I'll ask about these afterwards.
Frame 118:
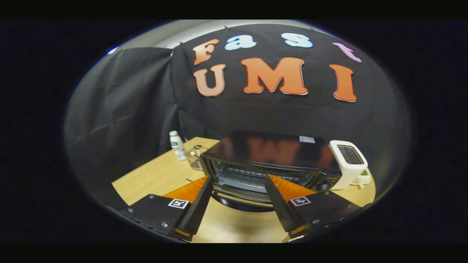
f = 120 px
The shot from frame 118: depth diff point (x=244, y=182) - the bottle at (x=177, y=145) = -173 mm.
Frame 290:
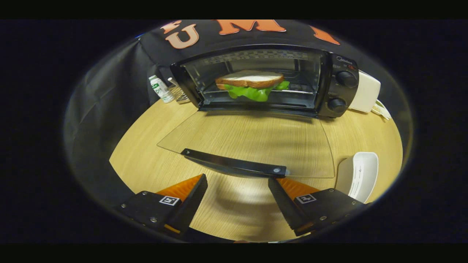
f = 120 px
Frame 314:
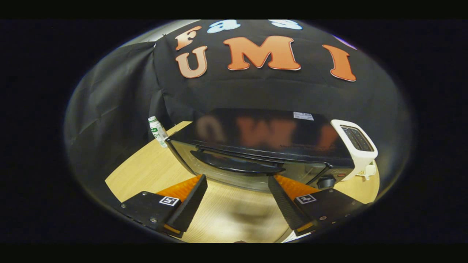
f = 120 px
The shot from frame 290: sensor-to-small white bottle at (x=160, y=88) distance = 427 mm.
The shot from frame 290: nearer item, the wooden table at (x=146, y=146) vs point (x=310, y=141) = Point (x=310, y=141).
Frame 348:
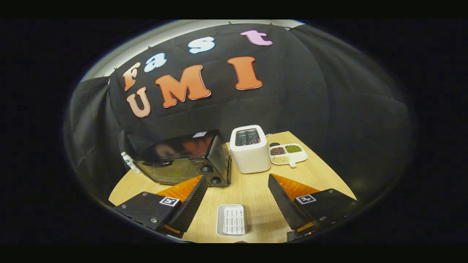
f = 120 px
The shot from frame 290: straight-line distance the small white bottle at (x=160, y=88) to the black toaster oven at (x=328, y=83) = 596 mm.
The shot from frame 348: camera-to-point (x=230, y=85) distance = 595 mm.
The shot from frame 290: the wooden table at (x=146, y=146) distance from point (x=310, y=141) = 465 mm.
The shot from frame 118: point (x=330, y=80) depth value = 372 mm.
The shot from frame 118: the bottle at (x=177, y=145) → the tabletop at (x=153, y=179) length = 237 mm.
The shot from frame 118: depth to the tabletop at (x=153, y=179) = 440 mm.
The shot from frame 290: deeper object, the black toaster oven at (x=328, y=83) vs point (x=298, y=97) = Point (x=298, y=97).
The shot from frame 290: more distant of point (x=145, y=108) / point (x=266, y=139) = Point (x=145, y=108).
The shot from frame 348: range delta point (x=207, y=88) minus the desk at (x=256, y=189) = 275 mm.
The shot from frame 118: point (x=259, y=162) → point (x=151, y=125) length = 963 mm.
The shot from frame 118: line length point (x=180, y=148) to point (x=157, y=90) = 650 mm.
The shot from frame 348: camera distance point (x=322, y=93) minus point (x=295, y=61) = 84 mm.
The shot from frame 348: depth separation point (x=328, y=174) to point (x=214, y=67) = 257 mm.
